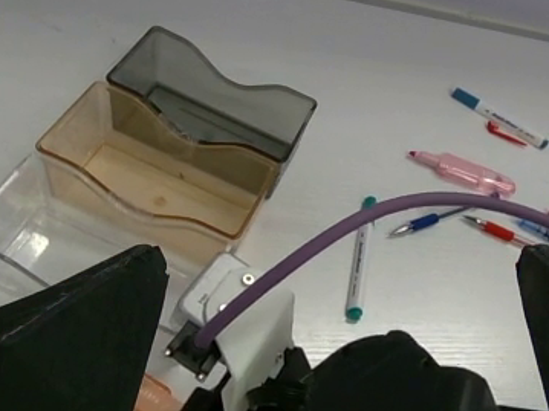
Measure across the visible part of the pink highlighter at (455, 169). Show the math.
Actual size ≈ 11.5 cm
Opposite edges: (411, 152), (513, 192)
Size in the image = √((513 - 411)² + (192 - 152)²) = 110 px
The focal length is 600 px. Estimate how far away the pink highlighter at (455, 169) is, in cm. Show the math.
Distance = focal length × actual size / size in the image = 600 × 11.5 / 110 = 62.7 cm
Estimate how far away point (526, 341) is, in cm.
52.7
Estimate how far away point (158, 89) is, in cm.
55.7
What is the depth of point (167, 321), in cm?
43.6
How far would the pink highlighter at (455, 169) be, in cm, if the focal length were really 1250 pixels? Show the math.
Distance = focal length × actual size / size in the image = 1250 × 11.5 / 110 = 130.7 cm
